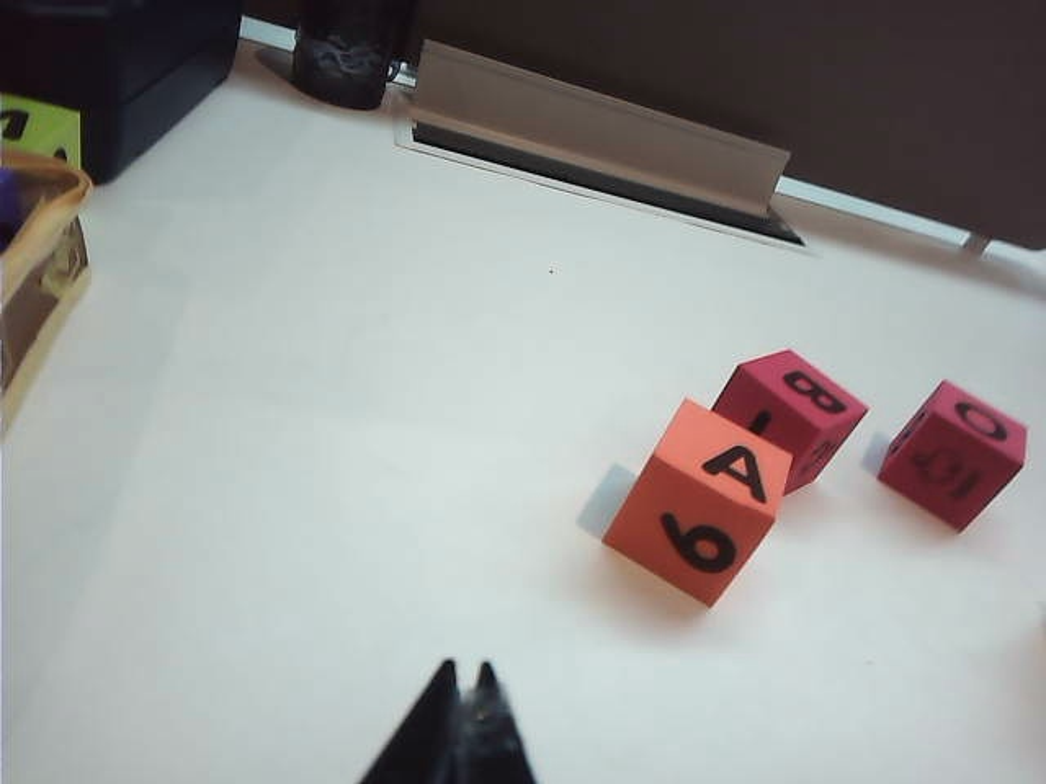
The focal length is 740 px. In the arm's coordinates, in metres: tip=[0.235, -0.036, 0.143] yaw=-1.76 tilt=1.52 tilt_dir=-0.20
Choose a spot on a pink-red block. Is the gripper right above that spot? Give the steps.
Pink-red block: at (775, 396)
Going straight down, the gripper lands: below the picture
Error right in the picture ≈ 0.141 m
Error up in the picture ≈ 0.237 m
Picture right, in the arm's axes = (cos(yaw), sin(yaw)) = (cos(-1.76), sin(-1.76)) = (-0.188, -0.982)
Picture up, in the arm's axes = (-sin(yaw), cos(yaw)) = (0.982, -0.188)
Move = error right × picture right + error up × picture up = 0.141 × (-0.188, -0.982) + 0.237 × (0.982, -0.188) = (0.206, -0.183) m
Target = tip + move = (0.235, -0.036) + (0.206, -0.183) = (0.441, -0.219) m
Length of the move = √(0.206² + (-0.183)²) = 0.276 m
Lined up (within 0.02 m)? 0.276 ≥ 0.02, so no
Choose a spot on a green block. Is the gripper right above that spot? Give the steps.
Green block: at (35, 126)
Going straight down, the gripper lands: below the picture
Error right in the picture ≈ -0.207 m
Error up in the picture ≈ 0.270 m
Picture right, in the arm's axes = (cos(yaw), sin(yaw)) = (cos(-1.76), sin(-1.76)) = (-0.188, -0.982)
Picture up, in the arm's axes = (-sin(yaw), cos(yaw)) = (0.982, -0.188)
Move = error right × picture right + error up × picture up = -0.207 × (-0.188, -0.982) + 0.270 × (0.982, -0.188) = (0.304, 0.153) m
Target = tip + move = (0.235, -0.036) + (0.304, 0.153) = (0.539, 0.117) m
Length of the move = √(0.304² + 0.153²) = 0.340 m
Lined up (within 0.02 m)? 0.340 ≥ 0.02, so no
